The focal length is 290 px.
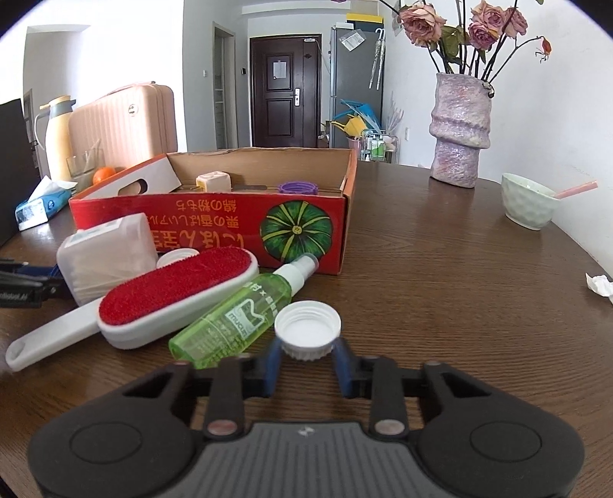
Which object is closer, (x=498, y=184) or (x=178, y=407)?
(x=178, y=407)

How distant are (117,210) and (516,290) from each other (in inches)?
15.75

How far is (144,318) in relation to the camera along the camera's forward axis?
15.7cm

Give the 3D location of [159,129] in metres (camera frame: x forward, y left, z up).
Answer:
(0.547, 0.352, 0.351)

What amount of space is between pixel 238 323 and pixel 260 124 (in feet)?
16.059

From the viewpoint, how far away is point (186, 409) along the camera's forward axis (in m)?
0.072

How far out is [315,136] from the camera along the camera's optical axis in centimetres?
431.5

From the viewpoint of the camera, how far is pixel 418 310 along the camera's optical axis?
0.202 metres

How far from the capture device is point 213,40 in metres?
2.411

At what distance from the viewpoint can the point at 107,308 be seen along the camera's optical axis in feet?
0.525

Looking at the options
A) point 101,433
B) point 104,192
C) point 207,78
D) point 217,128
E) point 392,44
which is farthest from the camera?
point 217,128

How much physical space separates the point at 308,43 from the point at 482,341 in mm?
4936

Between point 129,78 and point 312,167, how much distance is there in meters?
3.112

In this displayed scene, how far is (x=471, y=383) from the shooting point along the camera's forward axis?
7.1 cm

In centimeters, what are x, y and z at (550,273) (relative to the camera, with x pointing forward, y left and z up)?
(24.5, -28.6, 0.4)

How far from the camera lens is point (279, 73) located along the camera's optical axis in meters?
3.731

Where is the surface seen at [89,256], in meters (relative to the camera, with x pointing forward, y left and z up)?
(0.169, 0.165, 0.016)

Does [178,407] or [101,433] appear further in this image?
[178,407]

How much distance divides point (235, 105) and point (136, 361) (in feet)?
14.011

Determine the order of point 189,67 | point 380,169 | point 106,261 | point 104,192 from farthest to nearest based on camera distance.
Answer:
point 189,67 → point 380,169 → point 104,192 → point 106,261

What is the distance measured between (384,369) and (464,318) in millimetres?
142

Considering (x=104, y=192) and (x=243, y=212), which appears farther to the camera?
(x=104, y=192)

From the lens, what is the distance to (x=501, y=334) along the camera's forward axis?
0.177m
